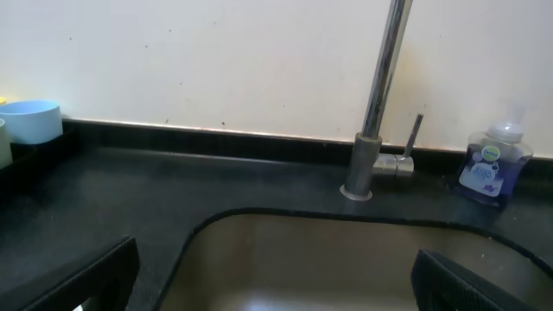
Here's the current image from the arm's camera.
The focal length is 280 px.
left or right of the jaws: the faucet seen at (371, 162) right
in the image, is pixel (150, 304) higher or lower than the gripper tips lower
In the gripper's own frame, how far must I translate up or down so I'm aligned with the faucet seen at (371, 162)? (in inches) down 4.4 in
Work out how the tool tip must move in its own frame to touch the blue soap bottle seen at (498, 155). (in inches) right 12.1 in, down 4.2 in, forward 11.2 in
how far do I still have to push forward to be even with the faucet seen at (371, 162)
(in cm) approx. 26.7 cm
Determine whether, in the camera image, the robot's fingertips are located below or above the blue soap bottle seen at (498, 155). below
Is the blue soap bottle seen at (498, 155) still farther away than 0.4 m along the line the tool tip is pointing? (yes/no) no
